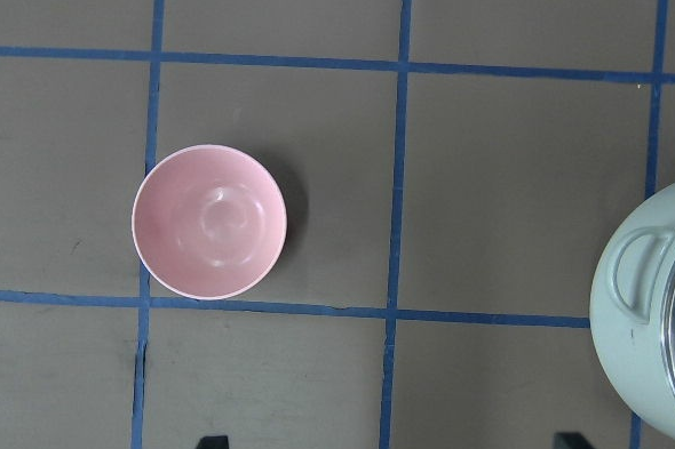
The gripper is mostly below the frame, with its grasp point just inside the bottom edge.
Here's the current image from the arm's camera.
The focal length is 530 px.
For the fingers to point straight at the pink bowl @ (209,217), how much horizontal and vertical travel is needed?
A: right by 14.4 cm and down by 5.8 cm
B: left by 14.4 cm and down by 5.8 cm
C: right by 14.4 cm and up by 5.8 cm
D: left by 14.4 cm and up by 5.8 cm
Answer: D: left by 14.4 cm and up by 5.8 cm
How far forward must the end effector still travel before its fingertips come level with the pink bowl?
A: 19.3 cm
B: 121.3 cm
C: 35.6 cm
D: 65.7 cm
Answer: C: 35.6 cm
